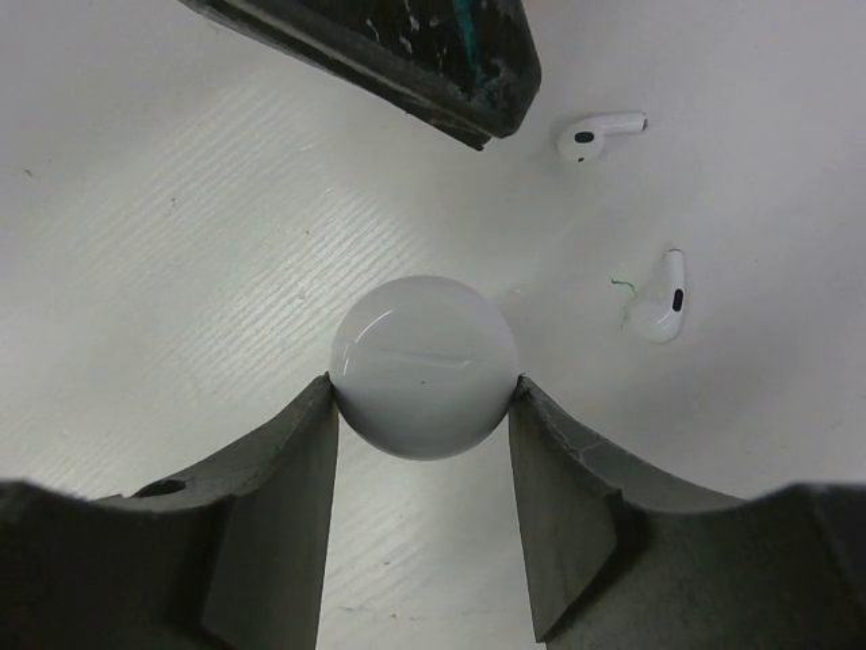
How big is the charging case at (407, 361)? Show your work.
Real size: about 4.7 cm
Endpoints: (336, 336), (511, 399)
Size in the image = sqrt((511 - 336)^2 + (399 - 336)^2) = 186 px
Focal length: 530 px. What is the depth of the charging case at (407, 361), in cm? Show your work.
Depth = focal length * real size / size in the image = 530 * 4.7 / 186 = 13.4 cm
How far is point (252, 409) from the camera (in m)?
0.21
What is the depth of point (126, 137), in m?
0.21
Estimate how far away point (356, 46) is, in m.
0.08
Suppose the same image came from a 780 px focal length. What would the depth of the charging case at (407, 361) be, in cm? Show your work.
Depth = focal length * real size / size in the image = 780 * 4.7 / 186 = 19.7 cm
